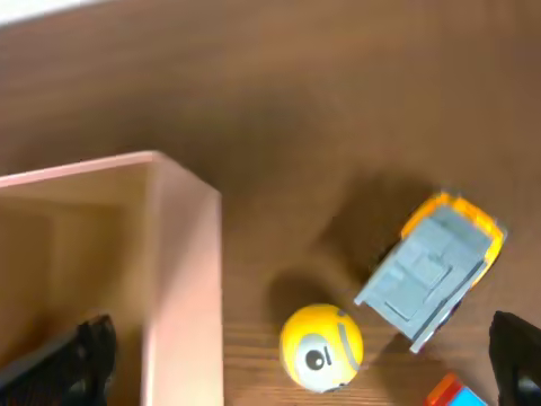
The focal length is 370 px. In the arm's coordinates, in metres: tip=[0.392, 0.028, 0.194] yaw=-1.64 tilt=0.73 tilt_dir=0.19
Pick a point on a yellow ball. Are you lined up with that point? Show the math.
Yellow ball: pixel (320, 342)
Going straight down, the gripper lands at: (347, 317)
Error right in the image ≈ -0.016 m
Error up in the image ≈ -0.015 m
Image right, in the arm's axes = (cos(yaw), sin(yaw)) = (cos(-1.64), sin(-1.64)) = (-0.069, -0.998)
Image up, in the arm's axes = (-sin(yaw), cos(yaw)) = (0.998, -0.069)
Move = error right × image right + error up × image up = -0.016 × (-0.069, -0.998) + (-0.015) × (0.998, -0.069) = (-0.014, 0.017) m
Goal = tip + move = (0.392, 0.028) + (-0.014, 0.017) = (0.378, 0.045) m
Length of the move = √((-0.014)² + 0.017²) = 0.022 m
Lined up (within 0.02 m)? 0.022 ≥ 0.02, so no
